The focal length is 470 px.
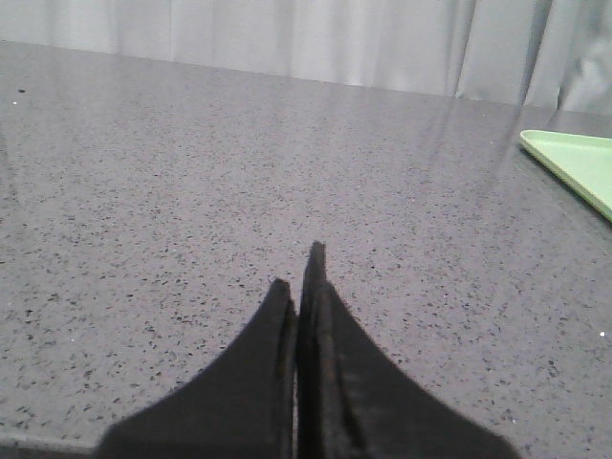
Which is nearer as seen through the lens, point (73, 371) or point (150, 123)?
point (73, 371)

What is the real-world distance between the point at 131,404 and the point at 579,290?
24.9 centimetres

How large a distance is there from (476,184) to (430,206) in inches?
3.05

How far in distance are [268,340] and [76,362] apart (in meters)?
0.14

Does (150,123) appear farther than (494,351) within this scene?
Yes

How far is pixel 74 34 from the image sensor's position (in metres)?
0.71

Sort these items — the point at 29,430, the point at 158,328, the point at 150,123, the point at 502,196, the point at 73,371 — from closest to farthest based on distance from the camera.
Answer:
the point at 29,430
the point at 73,371
the point at 158,328
the point at 502,196
the point at 150,123

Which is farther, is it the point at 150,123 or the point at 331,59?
the point at 331,59

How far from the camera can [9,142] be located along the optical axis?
1.228 feet

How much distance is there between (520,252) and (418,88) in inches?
18.93

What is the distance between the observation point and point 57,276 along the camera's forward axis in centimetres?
23.4

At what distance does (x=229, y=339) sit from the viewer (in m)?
0.21

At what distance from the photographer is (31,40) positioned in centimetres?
71.3

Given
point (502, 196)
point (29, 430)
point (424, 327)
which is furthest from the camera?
point (502, 196)

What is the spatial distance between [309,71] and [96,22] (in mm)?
323

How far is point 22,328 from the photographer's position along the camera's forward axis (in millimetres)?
201

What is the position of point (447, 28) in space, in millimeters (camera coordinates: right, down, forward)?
(207, -266, 697)

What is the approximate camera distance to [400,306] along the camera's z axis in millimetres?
244

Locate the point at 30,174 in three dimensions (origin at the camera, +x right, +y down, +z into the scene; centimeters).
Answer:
(-19.3, -2.4, 33.0)

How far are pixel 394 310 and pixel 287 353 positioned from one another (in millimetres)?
158

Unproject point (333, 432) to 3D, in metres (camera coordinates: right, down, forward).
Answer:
(0.004, 0.032, 0.068)

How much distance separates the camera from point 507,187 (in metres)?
0.41

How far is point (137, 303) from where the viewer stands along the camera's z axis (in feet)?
0.73
